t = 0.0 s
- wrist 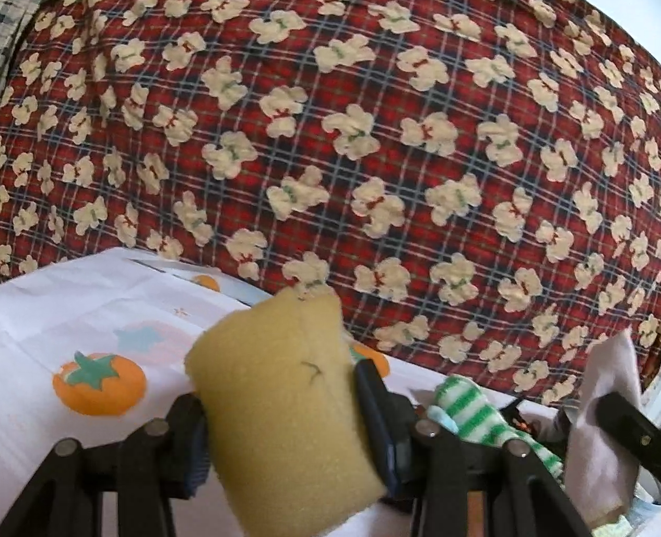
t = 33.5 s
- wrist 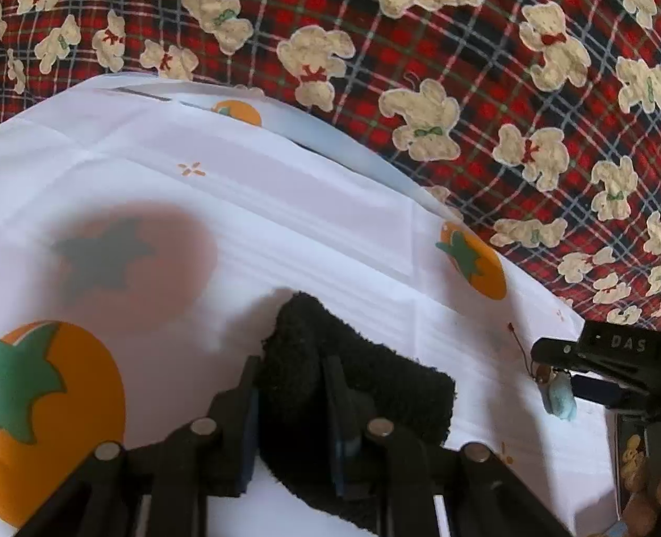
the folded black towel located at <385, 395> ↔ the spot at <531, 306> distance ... 24.3 centimetres
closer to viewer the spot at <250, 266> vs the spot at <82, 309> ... the spot at <82, 309>
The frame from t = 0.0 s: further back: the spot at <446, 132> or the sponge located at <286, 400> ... the spot at <446, 132>
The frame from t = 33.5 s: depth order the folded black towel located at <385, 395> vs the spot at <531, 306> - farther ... the spot at <531, 306>
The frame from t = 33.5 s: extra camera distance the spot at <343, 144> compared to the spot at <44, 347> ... 17.6 centimetres
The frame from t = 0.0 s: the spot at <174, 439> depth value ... 6.8 centimetres
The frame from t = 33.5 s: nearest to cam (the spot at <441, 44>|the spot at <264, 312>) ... the spot at <264, 312>
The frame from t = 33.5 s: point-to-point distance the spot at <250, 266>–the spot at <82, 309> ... 8.6 centimetres
